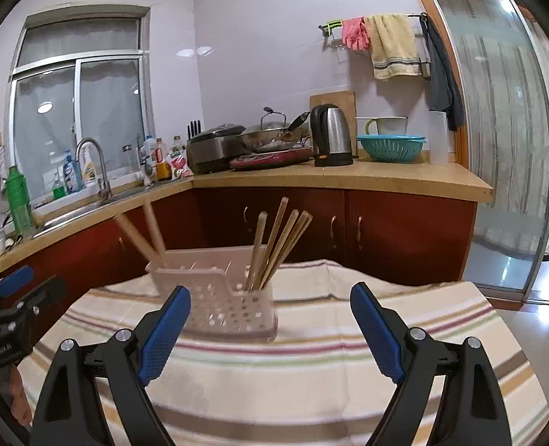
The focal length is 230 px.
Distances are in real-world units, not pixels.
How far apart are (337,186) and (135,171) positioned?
4.224ft

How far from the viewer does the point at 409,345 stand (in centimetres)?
6.6

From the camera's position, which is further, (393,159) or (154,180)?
(154,180)

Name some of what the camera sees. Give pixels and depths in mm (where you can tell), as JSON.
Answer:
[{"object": "small table", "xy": [305, 403], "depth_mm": 212}, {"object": "glass door", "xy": [507, 146]}]

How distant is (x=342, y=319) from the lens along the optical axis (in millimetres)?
344

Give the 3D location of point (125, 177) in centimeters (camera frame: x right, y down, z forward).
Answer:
(-94.0, -29.1, 117.9)

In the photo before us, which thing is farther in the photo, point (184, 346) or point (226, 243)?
point (226, 243)

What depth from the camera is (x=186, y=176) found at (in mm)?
1162

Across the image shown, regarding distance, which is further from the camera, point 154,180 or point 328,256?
point 154,180

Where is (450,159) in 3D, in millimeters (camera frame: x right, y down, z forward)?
(801, -291, 765)

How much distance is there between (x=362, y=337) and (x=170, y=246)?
87.5cm

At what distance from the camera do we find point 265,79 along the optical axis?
1.201 m

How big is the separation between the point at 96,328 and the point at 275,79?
143.4 centimetres

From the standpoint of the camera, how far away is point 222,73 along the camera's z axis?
1.364 meters

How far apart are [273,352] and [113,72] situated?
1.957m

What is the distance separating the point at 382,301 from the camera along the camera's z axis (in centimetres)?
36.6

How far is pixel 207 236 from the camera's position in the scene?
1088 millimetres

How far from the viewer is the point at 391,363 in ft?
0.209
